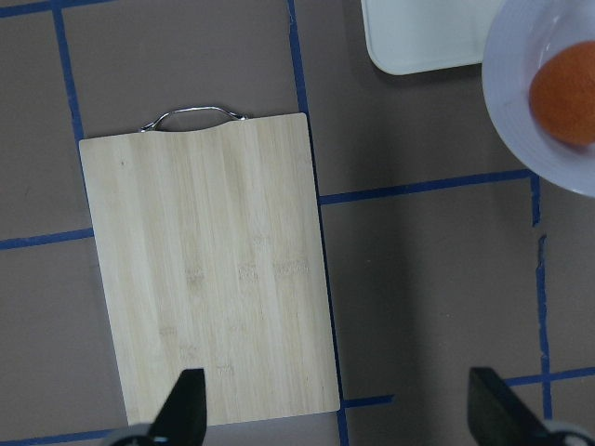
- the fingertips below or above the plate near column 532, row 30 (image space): below
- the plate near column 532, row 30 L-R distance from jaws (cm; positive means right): 19.2
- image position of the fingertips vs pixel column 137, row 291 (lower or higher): lower
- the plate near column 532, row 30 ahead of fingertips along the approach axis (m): 0.248
